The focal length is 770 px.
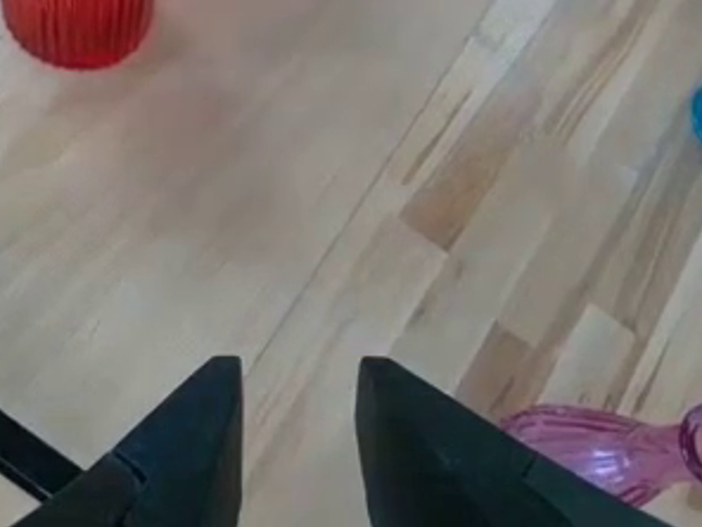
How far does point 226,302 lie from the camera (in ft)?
0.904

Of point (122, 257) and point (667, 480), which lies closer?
point (122, 257)

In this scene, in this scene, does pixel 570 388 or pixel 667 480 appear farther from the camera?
pixel 570 388

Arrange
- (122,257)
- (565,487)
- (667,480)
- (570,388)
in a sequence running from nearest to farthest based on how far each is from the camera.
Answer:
(565,487), (122,257), (667,480), (570,388)

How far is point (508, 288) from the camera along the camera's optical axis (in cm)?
48.5

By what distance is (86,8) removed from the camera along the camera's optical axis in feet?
0.856

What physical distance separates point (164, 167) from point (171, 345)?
0.226 feet

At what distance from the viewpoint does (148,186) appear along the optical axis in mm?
280

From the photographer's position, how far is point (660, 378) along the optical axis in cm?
49.6

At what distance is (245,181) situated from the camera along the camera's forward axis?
0.963 feet

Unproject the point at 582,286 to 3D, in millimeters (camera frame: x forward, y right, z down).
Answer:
(501, 141, 14)

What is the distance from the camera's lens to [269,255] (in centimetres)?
28.7

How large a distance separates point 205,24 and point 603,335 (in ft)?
1.029

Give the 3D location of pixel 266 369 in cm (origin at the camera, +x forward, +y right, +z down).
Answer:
(42.2, -4.7, 5.8)

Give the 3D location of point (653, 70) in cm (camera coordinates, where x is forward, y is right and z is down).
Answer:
(58.1, 21.3, -13.8)

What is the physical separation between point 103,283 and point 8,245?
36 millimetres

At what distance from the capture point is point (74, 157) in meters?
0.275

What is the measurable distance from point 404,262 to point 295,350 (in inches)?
3.48

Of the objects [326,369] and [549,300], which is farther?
[549,300]

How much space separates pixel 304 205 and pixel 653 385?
11.56 inches

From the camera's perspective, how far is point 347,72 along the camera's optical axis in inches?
12.78

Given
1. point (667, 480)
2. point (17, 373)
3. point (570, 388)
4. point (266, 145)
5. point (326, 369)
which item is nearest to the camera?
point (17, 373)

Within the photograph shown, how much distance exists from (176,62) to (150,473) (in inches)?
10.20
